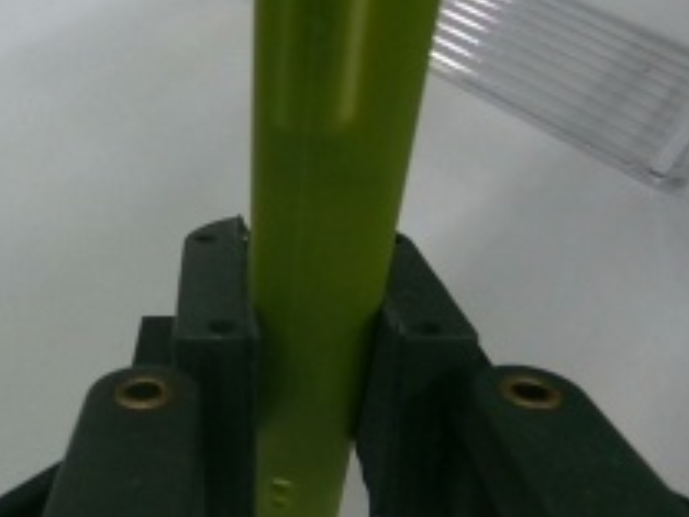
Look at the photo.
**Question:** If I drew a straight line from pixel <285, 228> to pixel <163, 261>, how long would it be, in inches?
**Answer:** 5.7 inches

**Question:** quick check: pixel <163, 261> or pixel <519, 255> closer to cam?
**Answer:** Pixel <163, 261>.

**Question:** So how much further back is pixel <664, 93> than pixel <285, 228>, then, in inches?
**Answer:** Around 9.2 inches, I think.

**Question:** For pixel <456, 446> and pixel <143, 288>, which is farther from the camera?
**Answer:** Pixel <143, 288> is farther.

**Question:** What distance is pixel <176, 166> from the camera at, in inches?
**Answer:** I'd say 9.3 inches.

**Question:** Taking depth into account, what's the distance between pixel <519, 255> and pixel <176, 166>, in inches?
**Answer:** Approximately 4.6 inches.

